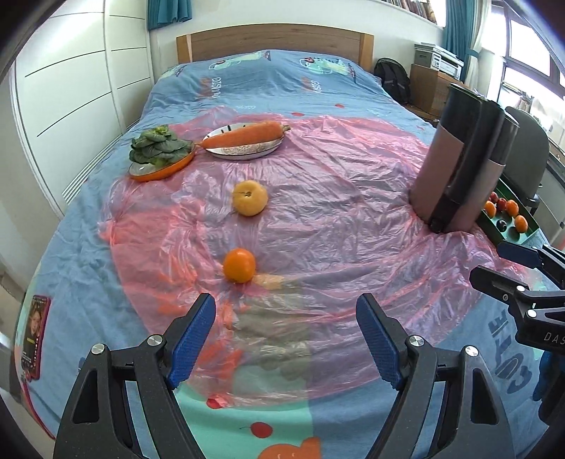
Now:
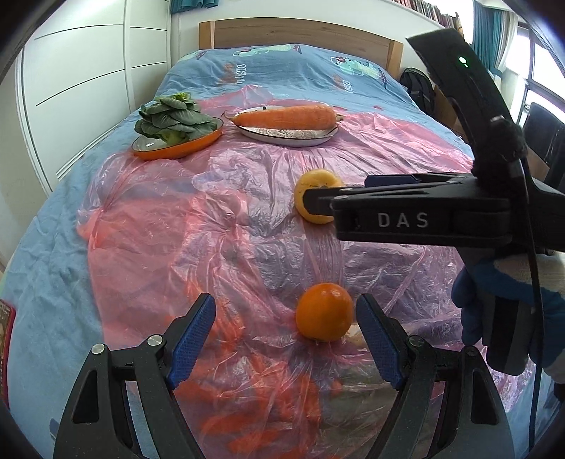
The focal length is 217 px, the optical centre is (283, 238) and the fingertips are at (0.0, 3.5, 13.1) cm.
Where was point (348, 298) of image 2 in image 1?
[250, 257]
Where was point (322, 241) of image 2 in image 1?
[247, 226]
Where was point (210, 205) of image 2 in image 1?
[183, 211]
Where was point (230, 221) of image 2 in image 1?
[194, 219]
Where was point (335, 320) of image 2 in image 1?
[240, 268]
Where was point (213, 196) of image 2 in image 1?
[184, 205]
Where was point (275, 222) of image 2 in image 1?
[221, 218]
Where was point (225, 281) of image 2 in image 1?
[188, 252]
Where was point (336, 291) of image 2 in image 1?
[241, 252]
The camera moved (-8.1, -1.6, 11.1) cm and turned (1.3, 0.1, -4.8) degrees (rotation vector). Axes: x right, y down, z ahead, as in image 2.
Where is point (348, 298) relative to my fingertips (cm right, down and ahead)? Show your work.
Same point in image 1: (250, 257)
Lens distortion: small
With the camera's turn undone = (250, 257) rotated by (-1.3, -0.1, 4.8) degrees = (248, 259)
Shift in x = 248 - 348 = -100 px
Pixels from centre = 248 - 283 = -35 px
Depth = (focal length * move right - pixels from centre * move ahead) / shift = (217 * (-8.1) - (-35) * 11.1) / (-100) = (-1757.7 - (-388.5)) / (-100) = -1369.2 / (-100) = 13.7 cm
Right of the camera: about 4.3 cm
Down from the camera: about 4.0 cm
Offset = (right, down, depth) - fingertips = (4.3, 4.0, 13.7) - (0.0, 3.5, 13.1) = (4.3, 0.5, 0.6) cm
Between the fingers? maybe
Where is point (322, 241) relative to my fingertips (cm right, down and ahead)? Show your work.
Same point in image 1: (247, 226)
Lens distortion: small
With the camera's turn undone = (247, 226) rotated by (-1.3, -0.1, 4.8) degrees = (248, 228)
Shift in x = 248 - 322 = -74 px
Pixels from centre = 248 - 283 = -35 px
Depth = (focal length * move right - pixels from centre * move ahead) / shift = (217 * (-8.1) - (-35) * 11.1) / (-74) = (-1757.7 - (-388.5)) / (-74) = -1369.2 / (-74) = 18.5 cm
Right of the camera = (x - centre x) * depth / focal length = (322 - 283) * 18.5 / 217 = 3.3 cm
Down from the camera = (y - centre y) * depth / focal length = (241 - 238) * 18.5 / 217 = 0.3 cm
Offset = (right, down, depth) - fingertips = (3.3, 0.3, 18.5) - (0.0, 3.5, 13.1) = (3.3, -3.2, 5.4) cm
Between the fingers? no
